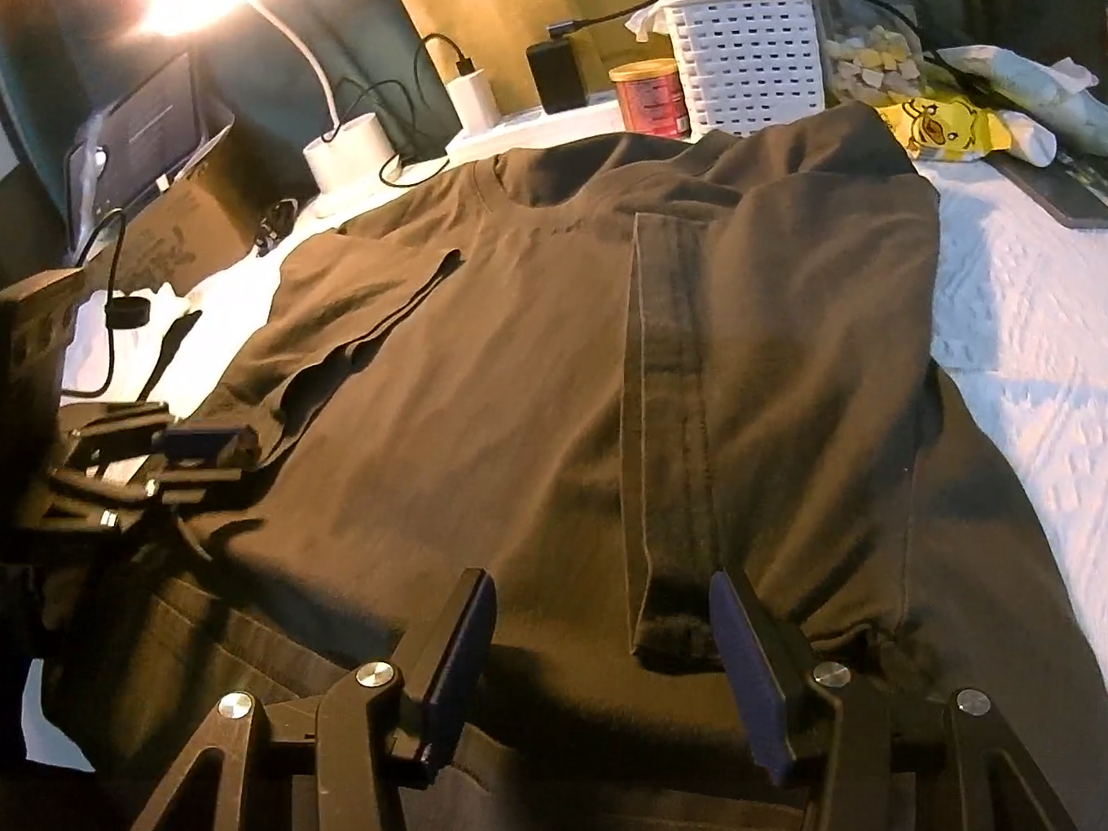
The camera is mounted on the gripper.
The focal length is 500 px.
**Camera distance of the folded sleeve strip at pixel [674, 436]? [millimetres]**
150 millimetres

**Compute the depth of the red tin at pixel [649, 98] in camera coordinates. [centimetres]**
29.8 centimetres

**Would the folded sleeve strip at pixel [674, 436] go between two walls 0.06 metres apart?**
Yes

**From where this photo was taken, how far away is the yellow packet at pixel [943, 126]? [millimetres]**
208 millimetres

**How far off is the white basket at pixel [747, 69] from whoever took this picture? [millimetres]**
241 millimetres

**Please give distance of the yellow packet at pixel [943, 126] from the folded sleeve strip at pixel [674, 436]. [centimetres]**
27.6 centimetres

